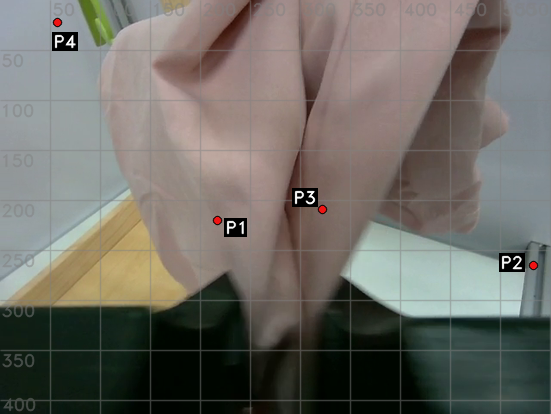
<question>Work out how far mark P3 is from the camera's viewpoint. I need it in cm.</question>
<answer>9.8 centimetres</answer>
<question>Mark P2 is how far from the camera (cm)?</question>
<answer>44.5 centimetres</answer>
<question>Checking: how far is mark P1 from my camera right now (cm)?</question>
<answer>10.6 centimetres</answer>
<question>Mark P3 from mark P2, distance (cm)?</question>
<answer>48.3 centimetres</answer>
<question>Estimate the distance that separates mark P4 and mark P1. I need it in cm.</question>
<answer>63.4 centimetres</answer>
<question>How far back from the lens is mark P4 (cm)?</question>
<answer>54.3 centimetres</answer>
